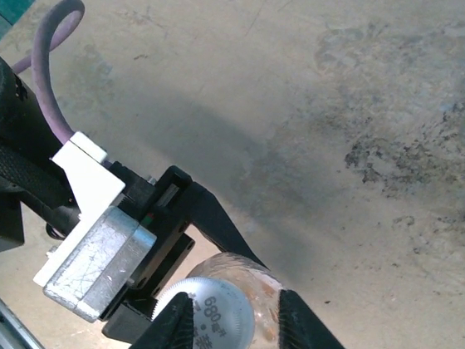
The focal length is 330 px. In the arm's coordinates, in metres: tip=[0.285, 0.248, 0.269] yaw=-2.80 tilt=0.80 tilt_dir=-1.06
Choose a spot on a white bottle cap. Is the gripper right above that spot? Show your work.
White bottle cap: at (223, 312)
Spot straight below the gripper: (240, 307)
Gap right in the picture ≈ -0.005 m
Gap up in the picture ≈ -0.001 m
Picture right, in the arm's axes = (cos(yaw), sin(yaw)) = (cos(-2.80), sin(-2.80)) = (-0.942, -0.335)
Picture up, in the arm's axes = (-sin(yaw), cos(yaw)) = (0.335, -0.942)
Move = gap right × picture right + gap up × picture up = -0.005 × (-0.942, -0.335) + (-0.001) × (0.335, -0.942) = (0.004, 0.003) m
New position = tip + move = (0.285, 0.248) + (0.004, 0.003) = (0.289, 0.251) m
Distance to move = √(0.004² + 0.003²) = 0.005 m
Lined up (within 0.02 m)? 0.005 < 0.02, so yes
